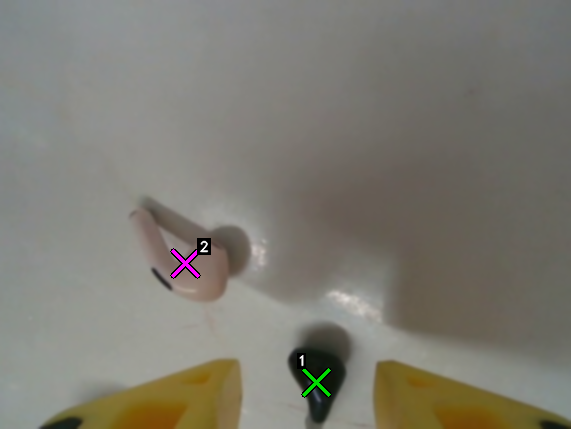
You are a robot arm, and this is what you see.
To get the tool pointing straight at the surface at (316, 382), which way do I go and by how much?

right 0.3 centimeters; down 1.0 centimeters

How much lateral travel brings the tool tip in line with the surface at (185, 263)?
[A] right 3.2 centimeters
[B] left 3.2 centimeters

B

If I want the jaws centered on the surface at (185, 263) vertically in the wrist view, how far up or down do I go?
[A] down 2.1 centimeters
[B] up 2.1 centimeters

B

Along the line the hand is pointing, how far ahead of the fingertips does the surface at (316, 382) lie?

0.8 centimeters

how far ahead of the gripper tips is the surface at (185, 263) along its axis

1.8 centimeters

